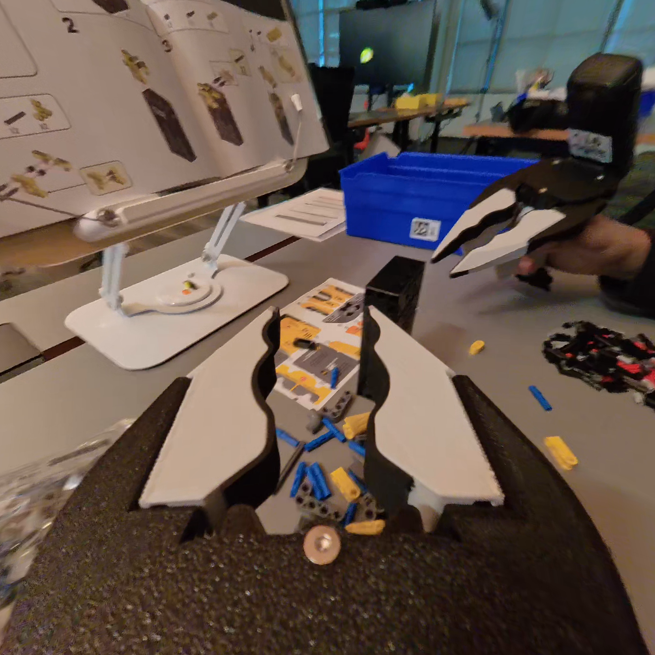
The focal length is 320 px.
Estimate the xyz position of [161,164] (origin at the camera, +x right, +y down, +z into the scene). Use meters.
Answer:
(-0.121, -0.118, 0.236)

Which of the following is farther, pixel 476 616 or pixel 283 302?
pixel 283 302

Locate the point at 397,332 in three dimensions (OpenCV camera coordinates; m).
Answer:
(0.025, 0.002, 0.115)

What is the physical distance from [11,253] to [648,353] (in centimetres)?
50.4

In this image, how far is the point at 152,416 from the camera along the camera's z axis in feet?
0.258

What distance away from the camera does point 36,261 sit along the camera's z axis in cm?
19.6

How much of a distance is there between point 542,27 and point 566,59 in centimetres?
56.3

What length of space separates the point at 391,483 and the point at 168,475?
1.88 inches

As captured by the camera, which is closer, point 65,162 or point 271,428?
point 271,428

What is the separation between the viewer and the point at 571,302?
38.4 cm

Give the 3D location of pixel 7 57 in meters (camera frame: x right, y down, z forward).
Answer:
(-0.176, -0.148, 0.181)

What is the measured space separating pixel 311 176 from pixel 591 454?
7.107 feet

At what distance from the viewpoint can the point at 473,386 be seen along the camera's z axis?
90 mm

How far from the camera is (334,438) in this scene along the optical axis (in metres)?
0.234

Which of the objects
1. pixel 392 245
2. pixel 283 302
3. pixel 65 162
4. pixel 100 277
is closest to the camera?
pixel 65 162

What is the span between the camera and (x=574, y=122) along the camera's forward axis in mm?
278

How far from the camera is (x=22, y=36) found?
18.4 cm

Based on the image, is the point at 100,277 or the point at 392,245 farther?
the point at 392,245

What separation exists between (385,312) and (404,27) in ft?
20.278

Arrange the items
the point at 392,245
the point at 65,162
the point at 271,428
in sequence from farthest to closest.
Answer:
the point at 392,245 > the point at 65,162 > the point at 271,428

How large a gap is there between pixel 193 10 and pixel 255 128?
0.285 feet

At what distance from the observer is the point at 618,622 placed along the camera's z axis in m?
0.045

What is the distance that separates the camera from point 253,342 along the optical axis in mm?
108
